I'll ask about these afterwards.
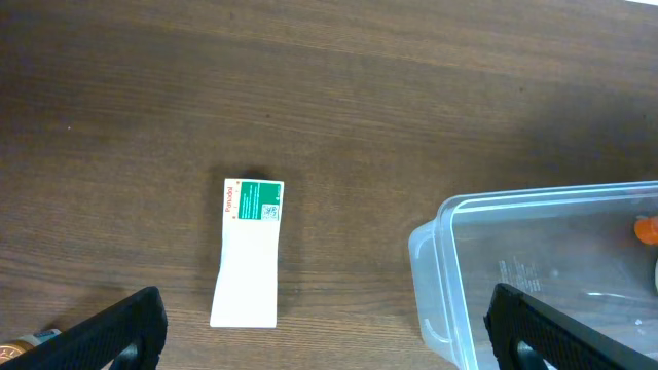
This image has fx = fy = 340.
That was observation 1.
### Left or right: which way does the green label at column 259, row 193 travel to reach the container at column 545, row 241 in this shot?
right

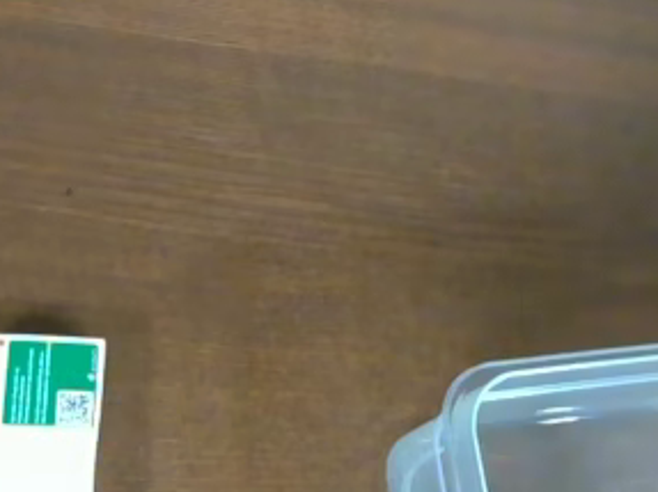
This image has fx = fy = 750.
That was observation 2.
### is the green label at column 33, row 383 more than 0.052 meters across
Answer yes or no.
no

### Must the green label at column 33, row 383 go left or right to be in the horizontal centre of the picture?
right

